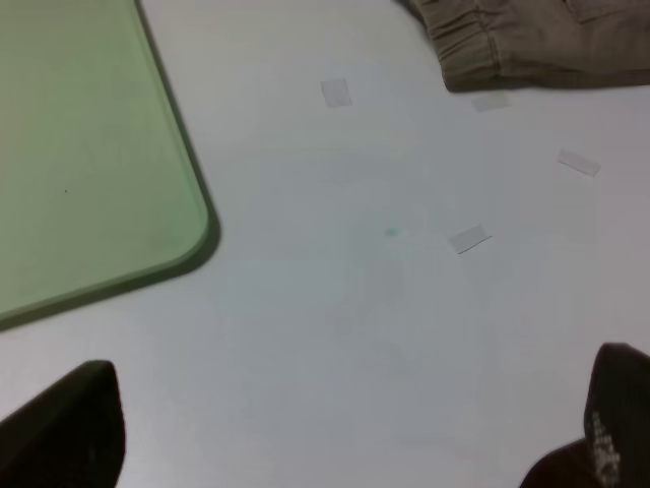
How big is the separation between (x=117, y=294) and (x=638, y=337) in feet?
1.040

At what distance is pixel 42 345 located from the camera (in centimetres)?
36.4

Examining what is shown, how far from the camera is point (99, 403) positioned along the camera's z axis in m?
0.096

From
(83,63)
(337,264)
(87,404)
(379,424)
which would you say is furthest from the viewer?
(83,63)

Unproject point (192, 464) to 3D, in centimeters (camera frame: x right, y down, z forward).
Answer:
(-7.0, 11.8, 33.0)

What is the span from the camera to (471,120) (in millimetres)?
467

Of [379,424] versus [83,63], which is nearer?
[379,424]

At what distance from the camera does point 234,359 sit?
36.2 centimetres

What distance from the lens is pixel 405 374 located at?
359 millimetres

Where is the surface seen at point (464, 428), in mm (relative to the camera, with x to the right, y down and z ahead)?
(78, 103, 343)

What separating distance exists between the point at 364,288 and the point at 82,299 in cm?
17.3

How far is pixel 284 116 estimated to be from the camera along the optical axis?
0.466m

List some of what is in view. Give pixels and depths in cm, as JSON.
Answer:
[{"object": "tray", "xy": [82, 154], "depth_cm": 43.9}]

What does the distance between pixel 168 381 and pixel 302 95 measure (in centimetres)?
24.0

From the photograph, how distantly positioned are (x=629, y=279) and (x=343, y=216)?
186 mm

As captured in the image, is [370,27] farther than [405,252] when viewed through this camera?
Yes

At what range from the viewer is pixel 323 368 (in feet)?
1.181

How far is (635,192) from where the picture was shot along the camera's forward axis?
0.433 m
